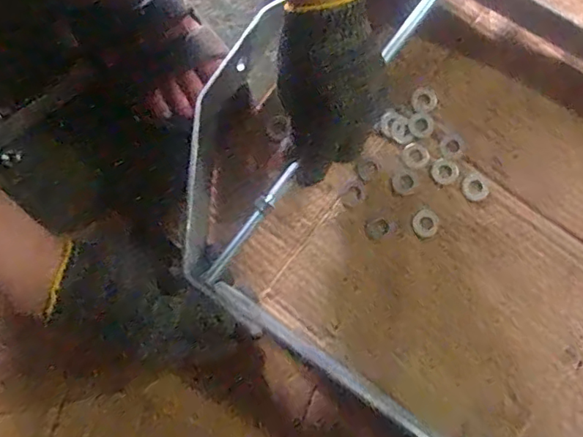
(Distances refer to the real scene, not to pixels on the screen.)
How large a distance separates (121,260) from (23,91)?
17.7 centimetres

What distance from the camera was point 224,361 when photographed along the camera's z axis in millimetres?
506

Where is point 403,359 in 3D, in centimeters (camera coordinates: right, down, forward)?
(10.1, 12.4, 46.9)

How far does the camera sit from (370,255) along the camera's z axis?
483 mm

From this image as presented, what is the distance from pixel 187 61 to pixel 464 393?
399mm

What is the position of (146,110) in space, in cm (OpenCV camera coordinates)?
(-13.9, -10.6, 51.3)

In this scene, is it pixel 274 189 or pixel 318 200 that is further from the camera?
pixel 318 200

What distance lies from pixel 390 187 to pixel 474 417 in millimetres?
214

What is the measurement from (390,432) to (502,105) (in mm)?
315

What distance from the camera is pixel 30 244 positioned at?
38.8 cm

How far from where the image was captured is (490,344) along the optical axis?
1.511 feet

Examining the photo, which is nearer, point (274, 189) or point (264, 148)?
point (274, 189)

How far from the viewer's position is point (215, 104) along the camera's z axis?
513 millimetres

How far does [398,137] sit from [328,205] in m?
0.09

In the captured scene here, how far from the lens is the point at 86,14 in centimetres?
48.8

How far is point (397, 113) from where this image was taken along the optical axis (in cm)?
48.9

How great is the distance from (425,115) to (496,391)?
25.8 cm

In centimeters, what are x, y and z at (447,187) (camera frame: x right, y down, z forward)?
(14.9, -3.0, 47.8)

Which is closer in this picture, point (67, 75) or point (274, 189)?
point (274, 189)

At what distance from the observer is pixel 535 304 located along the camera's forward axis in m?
0.46

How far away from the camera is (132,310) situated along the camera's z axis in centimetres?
50.8
